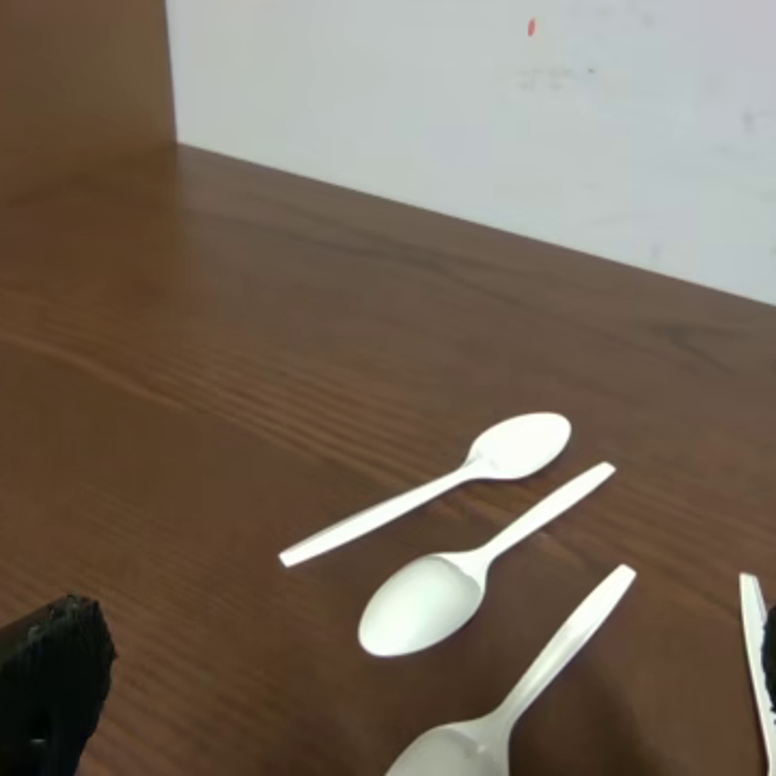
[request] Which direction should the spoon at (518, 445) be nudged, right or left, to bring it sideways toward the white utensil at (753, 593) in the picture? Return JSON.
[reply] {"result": "right"}
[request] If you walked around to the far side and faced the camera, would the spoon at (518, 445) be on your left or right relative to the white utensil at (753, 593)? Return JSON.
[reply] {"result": "right"}
